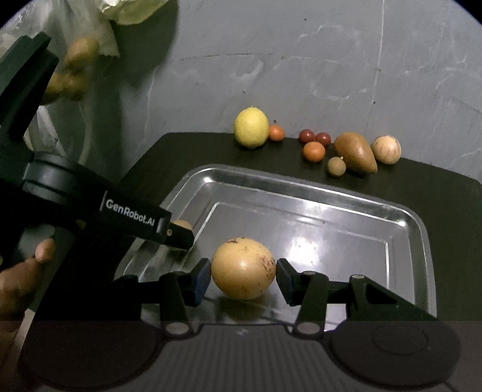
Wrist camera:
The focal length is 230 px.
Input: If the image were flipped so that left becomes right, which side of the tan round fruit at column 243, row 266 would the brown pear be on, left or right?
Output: left
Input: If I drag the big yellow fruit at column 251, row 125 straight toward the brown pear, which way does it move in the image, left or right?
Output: right
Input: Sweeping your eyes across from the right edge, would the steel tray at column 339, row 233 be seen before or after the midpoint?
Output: before
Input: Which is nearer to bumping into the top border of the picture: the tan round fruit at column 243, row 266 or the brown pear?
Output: the brown pear
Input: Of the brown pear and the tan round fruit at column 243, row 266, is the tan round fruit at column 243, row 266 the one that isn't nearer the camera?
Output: no
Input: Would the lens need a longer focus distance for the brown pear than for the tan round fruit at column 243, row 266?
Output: yes
